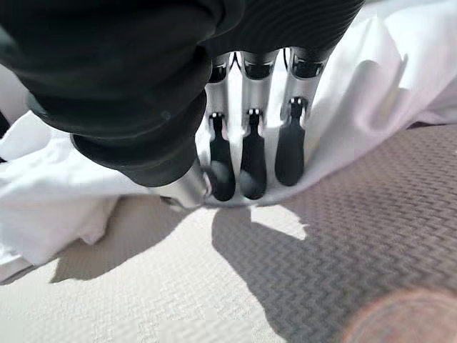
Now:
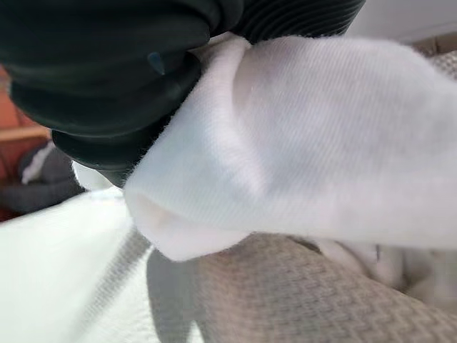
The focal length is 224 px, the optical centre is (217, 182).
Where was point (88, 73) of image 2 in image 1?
on the gripper
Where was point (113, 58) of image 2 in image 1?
on the gripper
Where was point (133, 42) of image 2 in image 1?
on the gripper
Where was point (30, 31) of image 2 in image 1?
on the gripper
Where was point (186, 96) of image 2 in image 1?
moved
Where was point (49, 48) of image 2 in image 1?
on the gripper
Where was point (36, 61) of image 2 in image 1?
on the gripper
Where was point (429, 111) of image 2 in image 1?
out of view
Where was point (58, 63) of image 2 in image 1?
on the gripper
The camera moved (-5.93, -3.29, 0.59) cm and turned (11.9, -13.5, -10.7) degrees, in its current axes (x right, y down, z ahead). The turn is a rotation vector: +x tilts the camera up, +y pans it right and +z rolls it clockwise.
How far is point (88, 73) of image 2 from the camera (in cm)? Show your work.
In image 1: it moves with the camera, so can't triangulate
Depth ≈ 5.0 cm
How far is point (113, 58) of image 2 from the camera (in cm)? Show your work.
In image 1: it moves with the camera, so can't triangulate
Depth ≈ 4.7 cm
